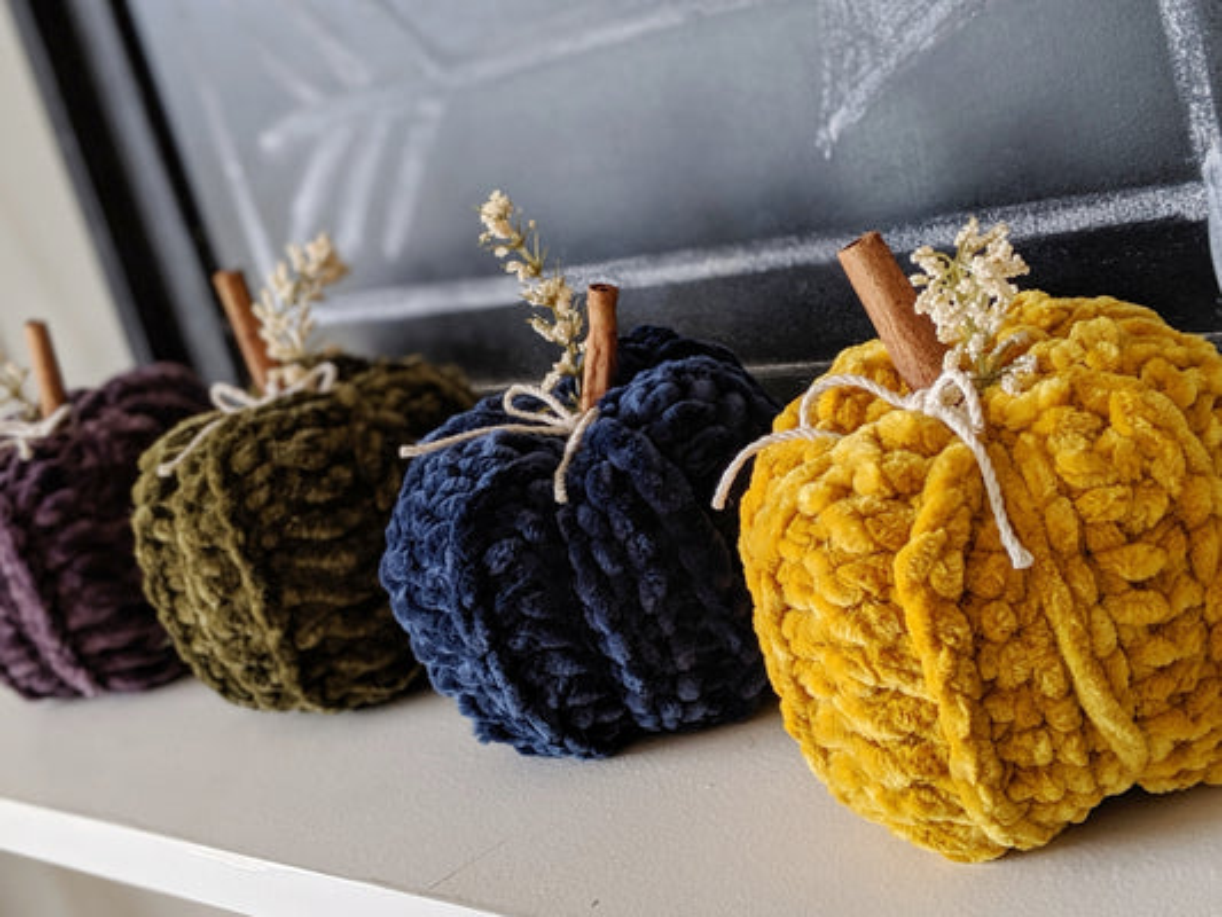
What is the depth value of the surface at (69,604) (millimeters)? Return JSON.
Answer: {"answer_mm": 724}
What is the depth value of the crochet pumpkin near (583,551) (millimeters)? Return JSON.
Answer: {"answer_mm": 582}
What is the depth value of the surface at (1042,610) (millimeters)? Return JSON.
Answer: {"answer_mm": 502}
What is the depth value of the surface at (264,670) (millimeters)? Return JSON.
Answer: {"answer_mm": 672}
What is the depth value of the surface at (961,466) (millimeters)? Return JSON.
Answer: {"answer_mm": 509}
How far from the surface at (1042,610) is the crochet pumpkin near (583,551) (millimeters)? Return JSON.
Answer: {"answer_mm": 138}
